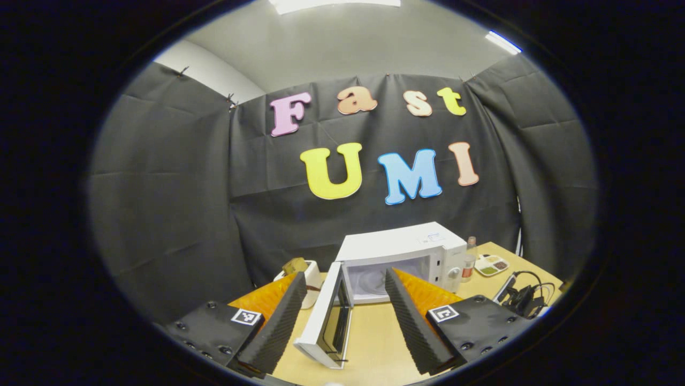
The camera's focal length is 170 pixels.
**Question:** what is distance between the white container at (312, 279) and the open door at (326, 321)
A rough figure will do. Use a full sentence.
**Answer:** A straight line from the white container at (312, 279) to the open door at (326, 321) would be 432 mm long.

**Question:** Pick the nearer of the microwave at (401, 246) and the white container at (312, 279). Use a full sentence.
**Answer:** Checking the microwave at (401, 246) against the white container at (312, 279), the one with less depth is the microwave.

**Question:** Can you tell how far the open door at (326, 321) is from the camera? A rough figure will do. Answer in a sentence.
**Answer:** The camera's distance to the open door at (326, 321) comes out to 252 mm.

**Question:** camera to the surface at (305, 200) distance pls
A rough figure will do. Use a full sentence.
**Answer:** From the lens, the surface at (305, 200) is about 938 mm away.

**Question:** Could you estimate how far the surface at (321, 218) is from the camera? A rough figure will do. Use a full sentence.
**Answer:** From the lens, the surface at (321, 218) is about 935 mm away.

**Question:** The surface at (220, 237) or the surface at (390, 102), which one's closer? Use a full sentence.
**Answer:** Comparing the surface at (390, 102) with the surface at (220, 237), the nearer to the camera is the surface at (220, 237).

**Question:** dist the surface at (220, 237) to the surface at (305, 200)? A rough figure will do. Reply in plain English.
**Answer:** Straight-line distance, the surface at (220, 237) to the surface at (305, 200): 565 mm.

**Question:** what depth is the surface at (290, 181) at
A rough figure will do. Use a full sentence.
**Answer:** Judging by eye, the surface at (290, 181) is 945 mm from the camera.

